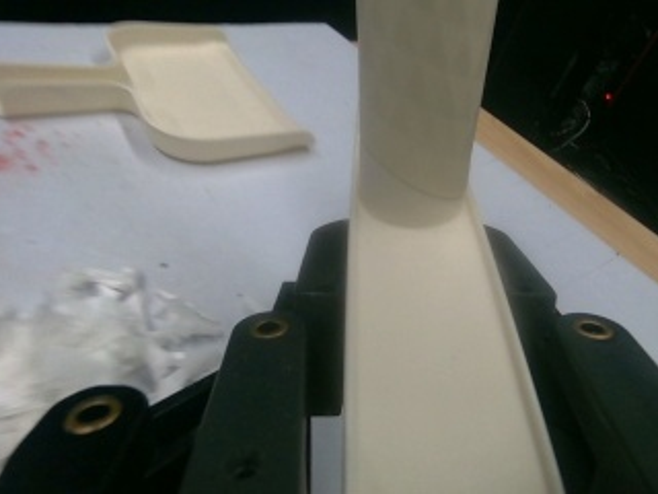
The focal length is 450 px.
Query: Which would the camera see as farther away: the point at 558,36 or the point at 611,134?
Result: the point at 611,134
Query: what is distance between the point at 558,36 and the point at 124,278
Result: about 154.5 cm
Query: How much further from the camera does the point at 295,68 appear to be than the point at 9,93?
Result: about 13.6 cm
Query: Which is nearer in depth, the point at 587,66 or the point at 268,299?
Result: the point at 268,299
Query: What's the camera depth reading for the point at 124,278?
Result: about 21.4 cm
